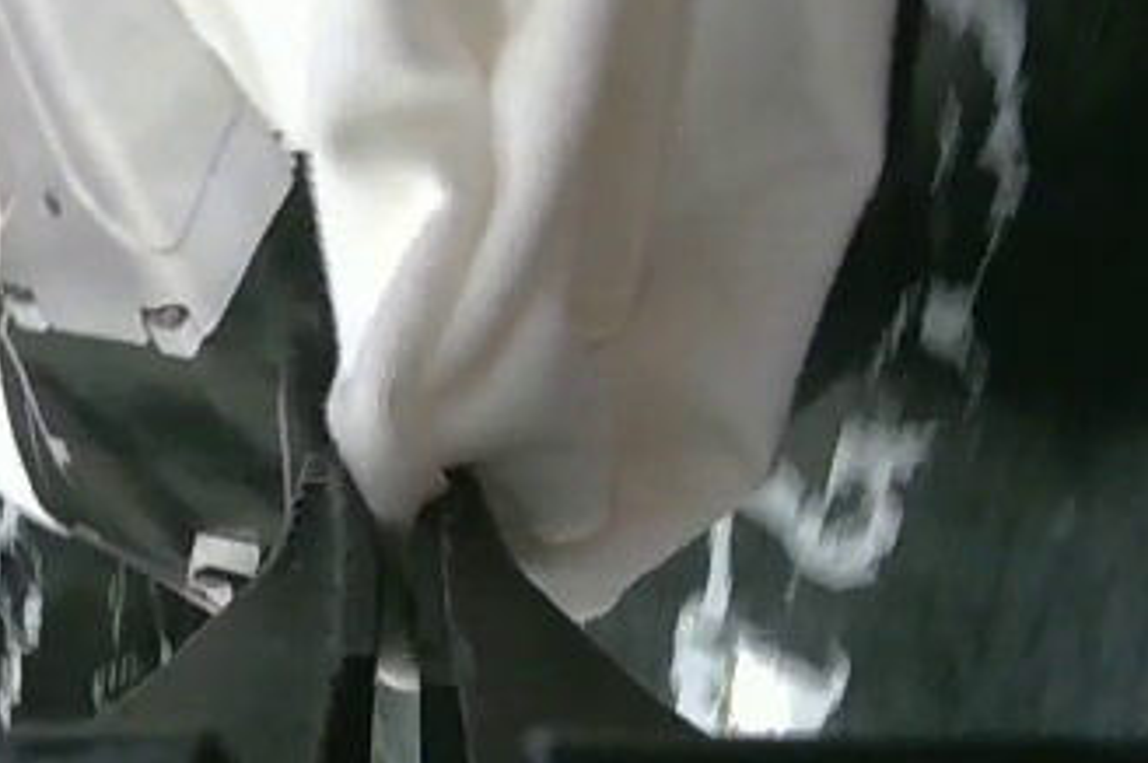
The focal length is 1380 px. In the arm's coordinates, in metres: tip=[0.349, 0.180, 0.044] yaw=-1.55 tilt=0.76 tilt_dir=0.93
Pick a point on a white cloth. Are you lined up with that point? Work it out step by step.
White cloth: pixel (474, 334)
Where the gripper would land if lowered straight down: (571, 366)
Error right in the image: about 0.019 m, after correcting for the viewing angle (in raw pixels, the point is left of the landing spot)
Error up in the image: about 0.029 m
Image right, in the arm's axes = (cos(yaw), sin(yaw)) = (cos(-1.55), sin(-1.55)) = (0.021, -1.000)
Image up, in the arm's axes = (-sin(yaw), cos(yaw)) = (1.000, 0.021)
Move = error right * image right + error up * image up = 0.019 * (0.021, -1.000) + 0.029 * (1.000, 0.021) = (0.029, -0.018) m
Target = tip + move = (0.349, 0.180) + (0.029, -0.018) = (0.378, 0.162) m
Length of the move = sqrt(0.029^2 + (-0.018)^2) = 0.034 m
Lined up (within 0.02 m)? 0.034 >= 0.02, so no
